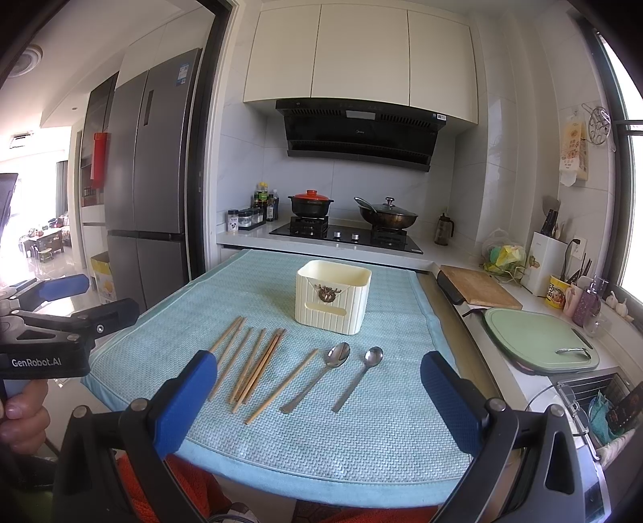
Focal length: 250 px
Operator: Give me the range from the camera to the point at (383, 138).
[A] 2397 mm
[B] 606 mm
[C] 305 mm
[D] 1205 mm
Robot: [D] 1205 mm
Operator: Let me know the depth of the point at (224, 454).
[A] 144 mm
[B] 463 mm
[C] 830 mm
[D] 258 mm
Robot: [D] 258 mm
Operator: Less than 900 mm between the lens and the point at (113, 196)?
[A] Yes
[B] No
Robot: [B] No
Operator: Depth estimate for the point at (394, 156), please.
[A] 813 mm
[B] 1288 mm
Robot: [B] 1288 mm
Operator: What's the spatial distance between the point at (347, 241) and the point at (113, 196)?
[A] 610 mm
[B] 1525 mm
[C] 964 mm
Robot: [B] 1525 mm
